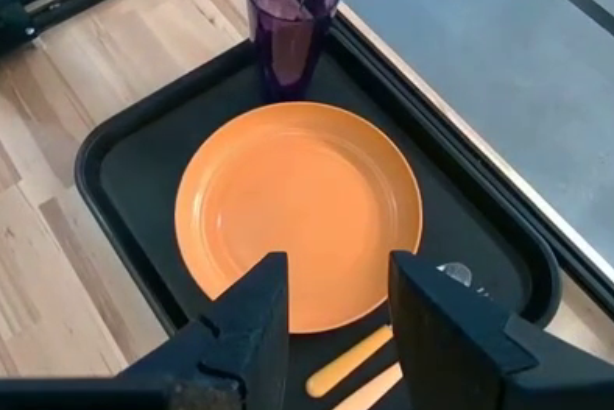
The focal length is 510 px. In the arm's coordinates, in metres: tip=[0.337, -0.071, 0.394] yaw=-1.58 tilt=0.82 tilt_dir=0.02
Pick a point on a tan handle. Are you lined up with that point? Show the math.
Tan handle: pixel (329, 376)
Where the gripper would land, going straight down: (319, 396)
Error right in the picture ≈ 0.010 m
Error up in the picture ≈ 0.017 m
Picture right, in the arm's axes = (cos(yaw), sin(yaw)) = (cos(-1.58), sin(-1.58)) = (-0.009, -1.000)
Picture up, in the arm's axes = (-sin(yaw), cos(yaw)) = (1.000, -0.009)
Move = error right * picture right + error up * picture up = 0.010 * (-0.009, -1.000) + 0.017 * (1.000, -0.009) = (0.017, -0.010) m
Goal = tip + move = (0.337, -0.071) + (0.017, -0.010) = (0.354, -0.081) m
Length of the move = sqrt(0.017^2 + (-0.010)^2) = 0.01972 m
Lined up (within 0.02 m)? 0.01972 < 0.02, so yes
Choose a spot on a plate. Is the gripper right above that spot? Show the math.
Plate: pixel (298, 186)
Where the gripper would land, going straight down: (319, 396)
Error right in the picture ≈ -0.020 m
Error up in the picture ≈ 0.213 m
Picture right, in the arm's axes = (cos(yaw), sin(yaw)) = (cos(-1.58), sin(-1.58)) = (-0.009, -1.000)
Picture up, in the arm's axes = (-sin(yaw), cos(yaw)) = (1.000, -0.009)
Move = error right * picture right + error up * picture up = -0.020 * (-0.009, -1.000) + 0.213 * (1.000, -0.009) = (0.213, 0.018) m
Goal = tip + move = (0.337, -0.071) + (0.213, 0.018) = (0.550, -0.053) m
Length of the move = sqrt(0.213^2 + 0.018^2) = 0.214 m
Lined up (within 0.02 m)? 0.214 >= 0.02, so no
